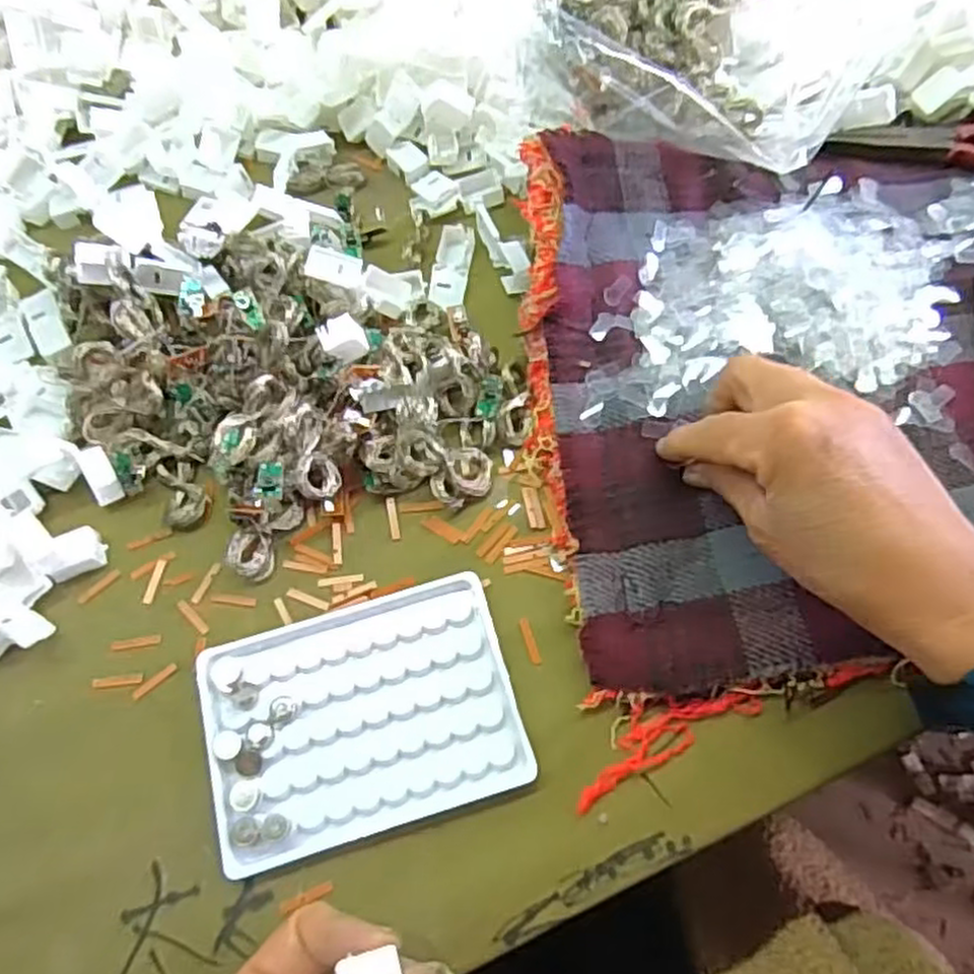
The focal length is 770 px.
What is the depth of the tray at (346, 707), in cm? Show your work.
Endpoints: (208, 771), (511, 679)
Actual span ≈ 13.6 cm
Span in pixels = sqrt((511 - 208)^2 + (771 - 679)^2) = 317 px
Depth = focal length * actual span / span in pixels = 770 * 13.6 / 317 = 33.0 cm
